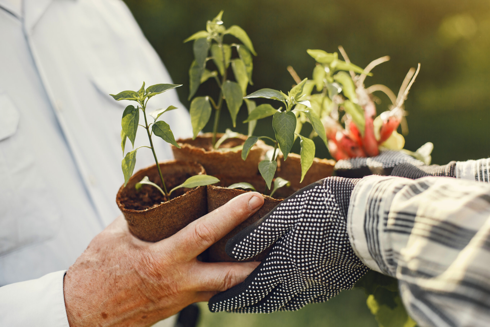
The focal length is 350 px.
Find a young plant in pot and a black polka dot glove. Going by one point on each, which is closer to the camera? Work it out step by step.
Young plant in pot: pixel (228, 97), depth ~ 33.9 cm
Black polka dot glove: pixel (296, 252), depth ~ 28.9 cm
Depths: 28.9 < 33.9
Answer: black polka dot glove
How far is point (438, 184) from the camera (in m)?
0.237
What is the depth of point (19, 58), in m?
0.506
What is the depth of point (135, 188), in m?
0.352
